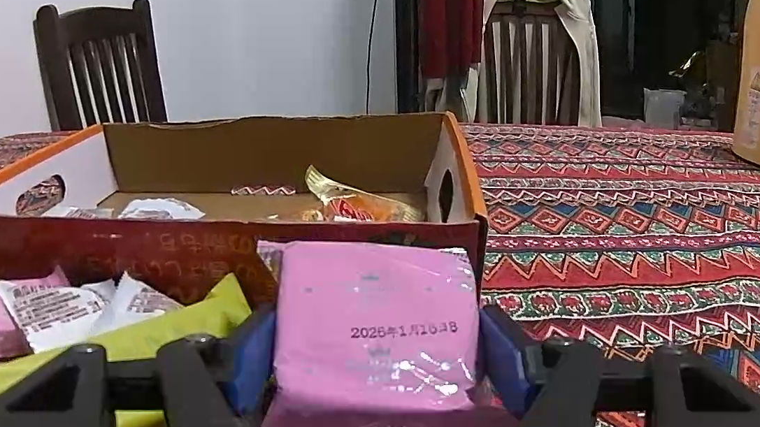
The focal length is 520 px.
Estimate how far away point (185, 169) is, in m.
0.456
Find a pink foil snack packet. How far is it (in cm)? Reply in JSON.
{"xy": [377, 323], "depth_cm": 12.5}
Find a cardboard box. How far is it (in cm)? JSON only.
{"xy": [415, 159], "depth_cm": 44.0}
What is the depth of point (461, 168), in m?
0.302
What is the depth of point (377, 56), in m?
1.974
